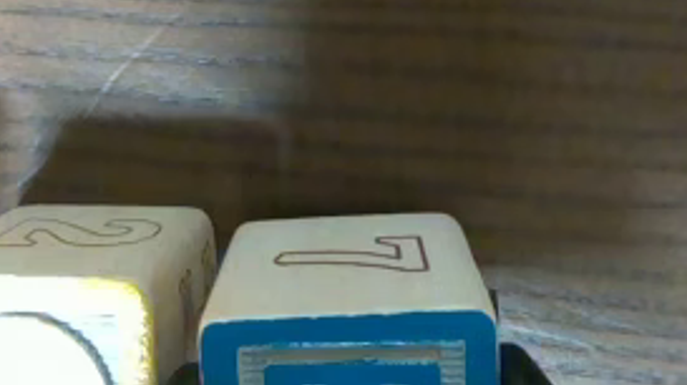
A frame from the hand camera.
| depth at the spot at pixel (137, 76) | 0.11 m. |
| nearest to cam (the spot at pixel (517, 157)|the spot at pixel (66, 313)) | The spot at pixel (66, 313). |
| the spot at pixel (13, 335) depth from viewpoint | 0.09 m. |
